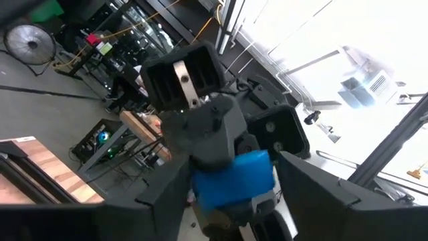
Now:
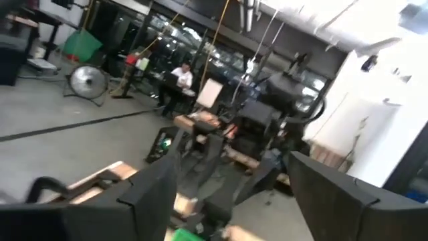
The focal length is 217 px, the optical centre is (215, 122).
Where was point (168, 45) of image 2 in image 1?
[138, 41]
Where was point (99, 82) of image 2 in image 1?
[45, 49]
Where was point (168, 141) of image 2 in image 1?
[106, 135]
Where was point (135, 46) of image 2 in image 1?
[102, 28]
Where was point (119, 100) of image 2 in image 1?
[64, 77]
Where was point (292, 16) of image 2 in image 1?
[262, 55]
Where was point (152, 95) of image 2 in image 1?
[105, 85]
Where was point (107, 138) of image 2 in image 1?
[32, 113]
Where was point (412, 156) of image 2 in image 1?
hidden
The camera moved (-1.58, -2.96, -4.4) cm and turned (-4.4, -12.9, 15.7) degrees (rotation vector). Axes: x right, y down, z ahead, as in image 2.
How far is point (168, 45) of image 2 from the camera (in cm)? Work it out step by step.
Same point in image 1: (138, 41)
Lens distortion: small
With the camera's turn undone = (138, 41) rotated by (4.4, 12.9, -15.7) degrees = (168, 44)
Parallax in y = 44 - 45 = -1 px, too small to triangulate
Depth ≈ 485.7 cm
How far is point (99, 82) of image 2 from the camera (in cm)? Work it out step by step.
Same point in image 1: (45, 49)
Lens distortion: small
With the camera's turn undone = (45, 49) rotated by (4.4, 12.9, -15.7) degrees = (97, 79)
Parallax in y = 79 - 82 = -3 px, too small to triangulate
Depth ≈ 337.4 cm
